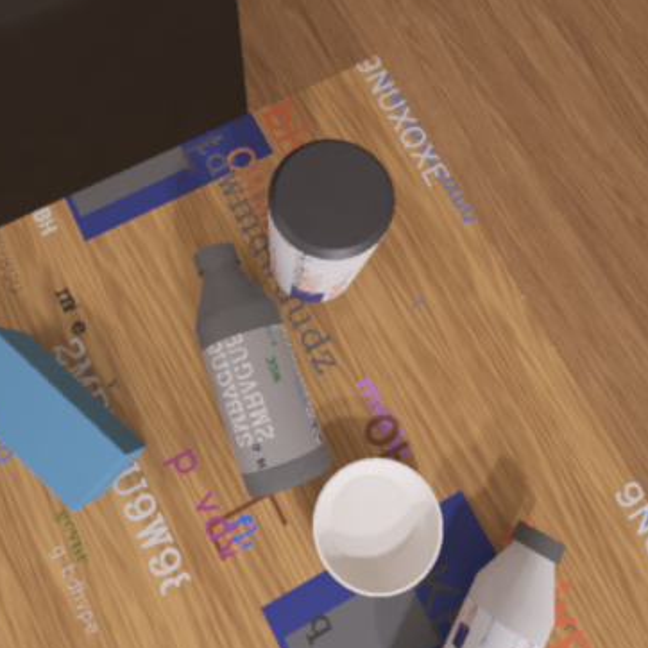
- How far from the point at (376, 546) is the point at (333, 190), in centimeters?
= 24.1
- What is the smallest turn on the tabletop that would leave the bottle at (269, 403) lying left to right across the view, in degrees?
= 70
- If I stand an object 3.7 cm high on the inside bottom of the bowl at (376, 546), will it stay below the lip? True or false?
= false
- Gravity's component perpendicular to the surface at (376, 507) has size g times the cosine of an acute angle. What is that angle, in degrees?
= 0
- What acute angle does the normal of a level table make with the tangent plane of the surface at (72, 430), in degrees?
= 90
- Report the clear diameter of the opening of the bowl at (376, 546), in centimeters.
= 8.2
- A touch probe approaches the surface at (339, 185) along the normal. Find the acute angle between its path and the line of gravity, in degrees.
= 0
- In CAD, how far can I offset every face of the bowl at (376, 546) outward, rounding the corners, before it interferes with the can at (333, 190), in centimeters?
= 11.5
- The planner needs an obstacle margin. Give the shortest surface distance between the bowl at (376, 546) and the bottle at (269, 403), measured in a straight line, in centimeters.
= 0.9
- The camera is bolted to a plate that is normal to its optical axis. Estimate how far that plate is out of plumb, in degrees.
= 80
